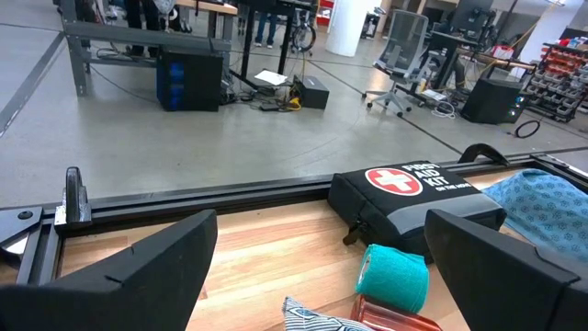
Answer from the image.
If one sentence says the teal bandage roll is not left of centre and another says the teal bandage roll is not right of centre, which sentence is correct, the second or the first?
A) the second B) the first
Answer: B
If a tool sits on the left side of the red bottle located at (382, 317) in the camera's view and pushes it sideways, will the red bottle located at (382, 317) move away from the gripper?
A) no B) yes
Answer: B
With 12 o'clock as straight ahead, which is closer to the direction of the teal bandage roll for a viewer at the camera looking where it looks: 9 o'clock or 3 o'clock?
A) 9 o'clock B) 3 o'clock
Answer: B
